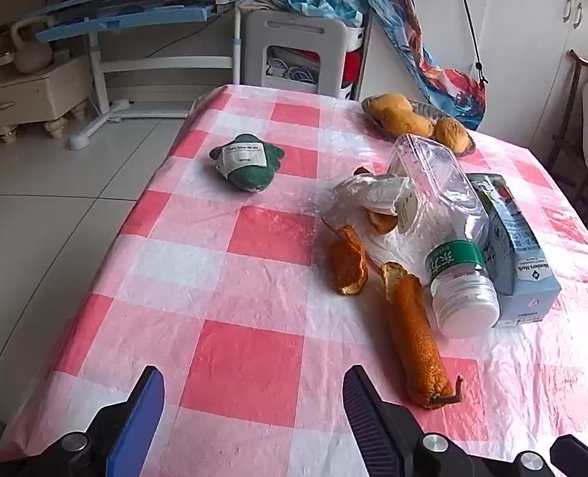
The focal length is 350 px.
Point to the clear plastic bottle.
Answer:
(449, 231)

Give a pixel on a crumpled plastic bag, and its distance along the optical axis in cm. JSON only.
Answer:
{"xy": [369, 197], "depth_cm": 23.3}

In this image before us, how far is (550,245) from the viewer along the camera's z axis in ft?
0.983

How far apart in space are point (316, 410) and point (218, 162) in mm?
204

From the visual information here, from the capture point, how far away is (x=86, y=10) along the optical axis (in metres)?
0.819

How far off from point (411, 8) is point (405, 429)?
1.228 metres

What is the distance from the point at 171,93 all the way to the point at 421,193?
150.4cm

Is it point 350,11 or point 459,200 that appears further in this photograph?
point 350,11

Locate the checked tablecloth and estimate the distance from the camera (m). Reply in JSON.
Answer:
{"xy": [242, 369], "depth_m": 0.168}

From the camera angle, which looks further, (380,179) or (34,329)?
(34,329)

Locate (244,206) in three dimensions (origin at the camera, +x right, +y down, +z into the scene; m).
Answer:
(-0.037, -0.025, 0.267)

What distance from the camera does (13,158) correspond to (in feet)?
3.561

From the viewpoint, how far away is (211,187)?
11.03 inches

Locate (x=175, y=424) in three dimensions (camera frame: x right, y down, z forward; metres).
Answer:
(-0.053, 0.084, 0.139)

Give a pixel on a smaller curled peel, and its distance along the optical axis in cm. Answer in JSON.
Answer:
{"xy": [348, 260], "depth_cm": 21.3}

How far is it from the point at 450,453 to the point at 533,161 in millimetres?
538

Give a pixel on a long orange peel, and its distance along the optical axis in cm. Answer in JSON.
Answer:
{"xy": [417, 349], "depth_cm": 17.2}

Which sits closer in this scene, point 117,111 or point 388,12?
point 388,12

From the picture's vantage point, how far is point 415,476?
6.2cm

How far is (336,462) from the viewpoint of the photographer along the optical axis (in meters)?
0.137

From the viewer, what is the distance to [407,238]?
229mm

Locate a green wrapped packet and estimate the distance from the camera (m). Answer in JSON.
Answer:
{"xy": [245, 162], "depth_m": 0.272}

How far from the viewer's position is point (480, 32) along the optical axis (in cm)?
97.6
